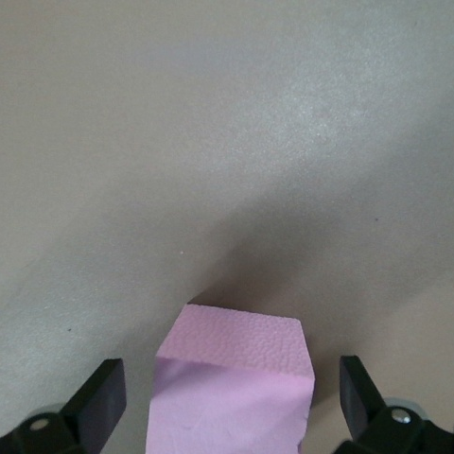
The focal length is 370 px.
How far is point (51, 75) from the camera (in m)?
0.178
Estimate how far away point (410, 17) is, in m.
0.175
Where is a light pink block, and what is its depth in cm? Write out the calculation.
Pixel: (235, 375)
Edge pixels: (155, 377), (311, 396)
Span in pixels = √((311 − 155)² + (396 − 377)²) = 157 px
Actual span ≈ 5.9 cm
Depth = focal length × actual span ÷ span in pixels = 370 × 5.9 ÷ 157 = 13.9 cm
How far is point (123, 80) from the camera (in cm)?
17.8
